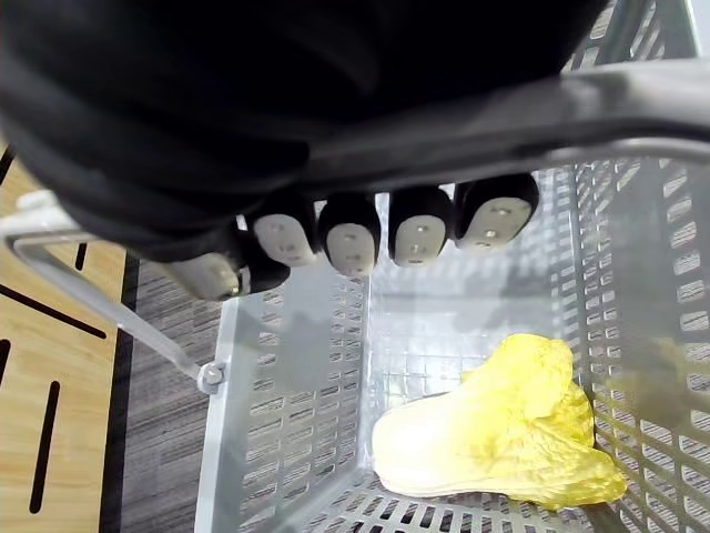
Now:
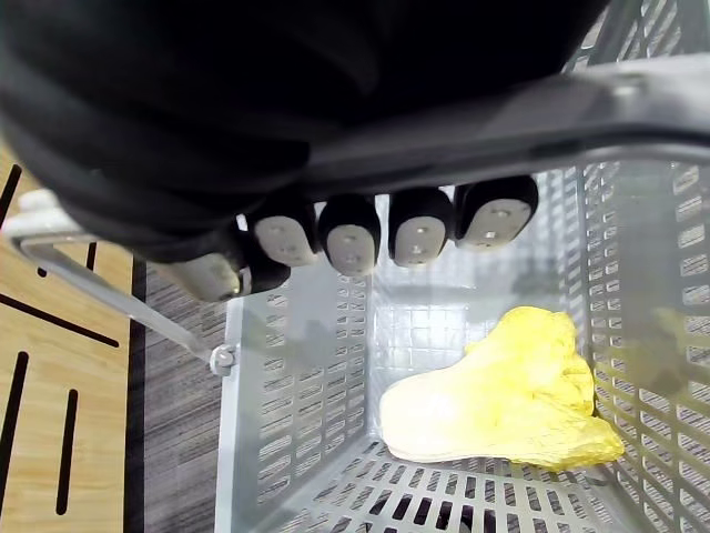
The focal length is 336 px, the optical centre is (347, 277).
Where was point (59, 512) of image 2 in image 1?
[32, 510]
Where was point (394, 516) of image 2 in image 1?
out of view
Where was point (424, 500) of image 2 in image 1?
out of view
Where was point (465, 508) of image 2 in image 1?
out of view
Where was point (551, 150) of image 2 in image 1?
on the gripper
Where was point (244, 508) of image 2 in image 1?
out of view
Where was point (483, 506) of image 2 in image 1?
out of view
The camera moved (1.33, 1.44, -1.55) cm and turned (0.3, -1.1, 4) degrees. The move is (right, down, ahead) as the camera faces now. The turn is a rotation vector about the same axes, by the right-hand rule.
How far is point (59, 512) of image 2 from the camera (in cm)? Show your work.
Match in image 1: (32, 510)
Lens distortion: too large to triangulate
Depth ≈ 47.0 cm
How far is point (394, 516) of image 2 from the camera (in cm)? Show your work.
Match in image 1: out of view, so can't triangulate
Depth ≈ 21.9 cm
